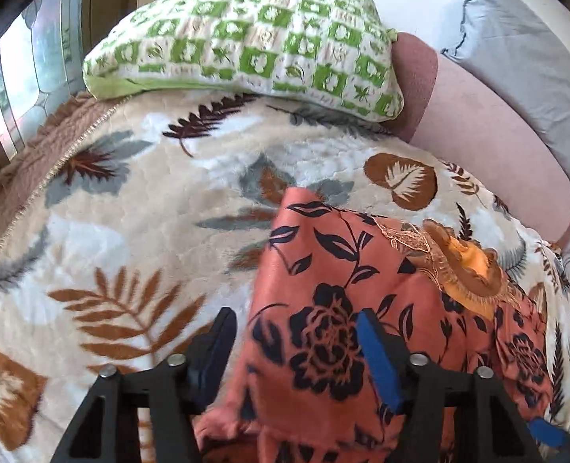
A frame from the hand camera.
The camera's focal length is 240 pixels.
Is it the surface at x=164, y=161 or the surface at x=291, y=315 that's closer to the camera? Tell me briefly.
The nearer one is the surface at x=291, y=315.
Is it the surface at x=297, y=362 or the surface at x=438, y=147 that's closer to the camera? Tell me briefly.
The nearer one is the surface at x=297, y=362.
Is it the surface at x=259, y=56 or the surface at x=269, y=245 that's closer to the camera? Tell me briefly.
The nearer one is the surface at x=269, y=245.
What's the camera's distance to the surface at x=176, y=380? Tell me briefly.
Somewhere near 0.062m.
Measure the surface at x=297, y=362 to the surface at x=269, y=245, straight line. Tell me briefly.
About 0.082m.
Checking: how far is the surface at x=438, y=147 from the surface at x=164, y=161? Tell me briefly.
Looks like 0.475m.
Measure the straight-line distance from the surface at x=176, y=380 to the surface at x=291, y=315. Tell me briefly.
Straight line: 0.095m.
